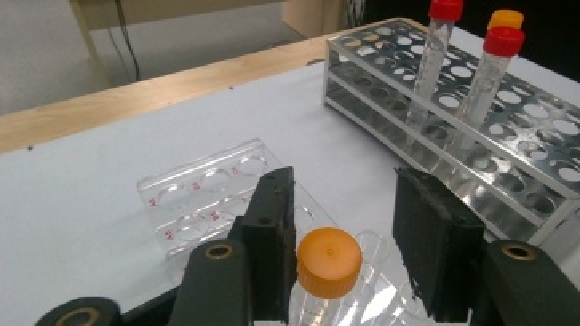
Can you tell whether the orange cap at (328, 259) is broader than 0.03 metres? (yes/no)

No

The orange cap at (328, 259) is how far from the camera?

107 millimetres

